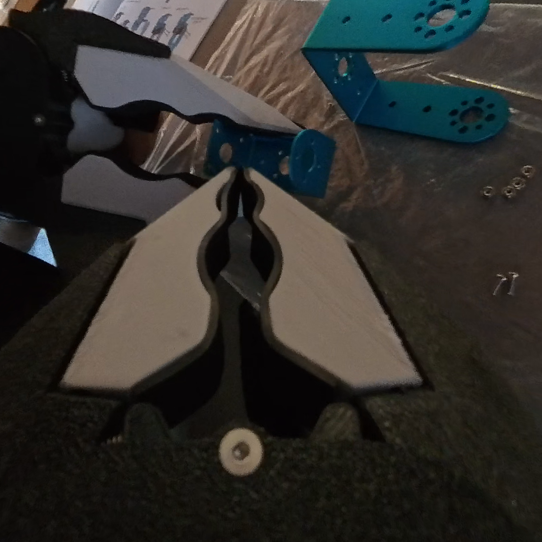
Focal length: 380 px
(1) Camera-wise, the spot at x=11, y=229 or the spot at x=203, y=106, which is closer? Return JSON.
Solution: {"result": "spot at x=203, y=106"}
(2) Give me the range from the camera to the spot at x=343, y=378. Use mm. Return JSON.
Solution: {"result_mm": 70}
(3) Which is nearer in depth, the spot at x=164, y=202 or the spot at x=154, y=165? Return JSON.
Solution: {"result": "spot at x=164, y=202"}
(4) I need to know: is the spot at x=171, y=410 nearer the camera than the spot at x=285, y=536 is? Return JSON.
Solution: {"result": false}
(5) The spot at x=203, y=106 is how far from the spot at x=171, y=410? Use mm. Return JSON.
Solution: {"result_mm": 118}
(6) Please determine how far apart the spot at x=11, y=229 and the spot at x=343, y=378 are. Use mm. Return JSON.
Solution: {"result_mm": 330}
